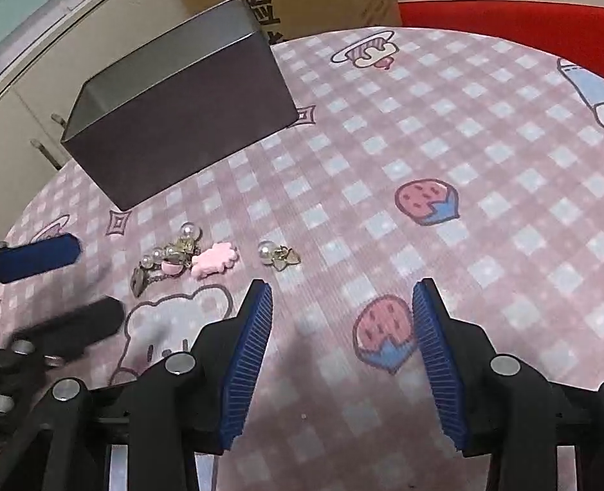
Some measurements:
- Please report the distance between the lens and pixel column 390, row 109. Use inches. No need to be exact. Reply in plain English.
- Close to 9 in.
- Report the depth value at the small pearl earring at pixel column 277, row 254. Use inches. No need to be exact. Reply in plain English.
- That's 8 in.
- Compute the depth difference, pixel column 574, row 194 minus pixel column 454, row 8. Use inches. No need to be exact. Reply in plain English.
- Around -30 in, I think.
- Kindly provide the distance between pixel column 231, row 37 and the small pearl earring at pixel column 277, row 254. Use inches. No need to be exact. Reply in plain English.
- Looks like 7 in.
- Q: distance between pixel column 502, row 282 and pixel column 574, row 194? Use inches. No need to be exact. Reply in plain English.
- 2 in or so.
